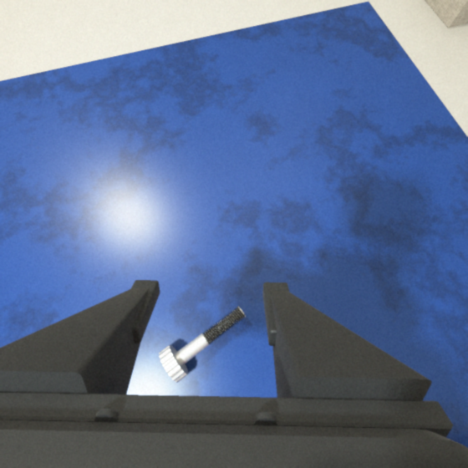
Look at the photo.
if the hand moves 21 cm straight ahead, does it still fall short of the spot at pixel (163, 59)
Yes or no? yes
if the hand moves 3.5 cm straight ahead, does it still fall short of the bolt
Yes or no? yes
if the hand moves 10 cm straight ahead, does it still fall short of the spot at pixel (181, 245)
Yes or no? yes
if the hand moves 30 cm straight ahead, does it still fall short of the spot at pixel (434, 204)
Yes or no? no
Side offset from my fingertips to the bolt? 3.6 cm left
